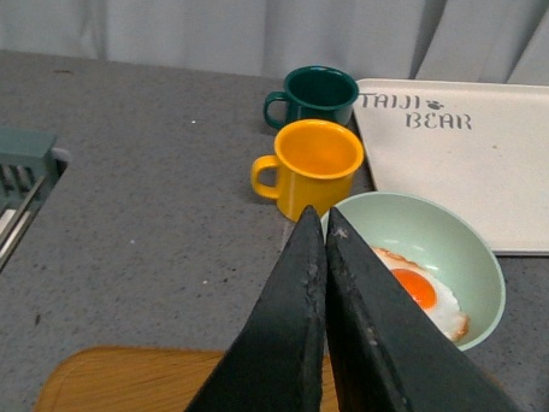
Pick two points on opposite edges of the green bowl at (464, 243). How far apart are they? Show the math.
Physical size ≈ 12.3 cm
Opposite edges: (382, 192), (498, 325)
Size in pixels = √((498 - 382)² + (325 - 192)²) = 176 px
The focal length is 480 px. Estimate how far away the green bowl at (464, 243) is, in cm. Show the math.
Depth = focal length × physical size / size in pixels = 480 × 12.3 / 176 = 33.5 cm
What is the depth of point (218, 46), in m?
0.608
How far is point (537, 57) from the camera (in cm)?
58.8
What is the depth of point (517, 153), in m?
0.532
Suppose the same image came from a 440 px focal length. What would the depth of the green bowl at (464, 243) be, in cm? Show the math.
Depth = focal length × physical size / size in pixels = 440 × 12.3 / 176 = 30.8 cm
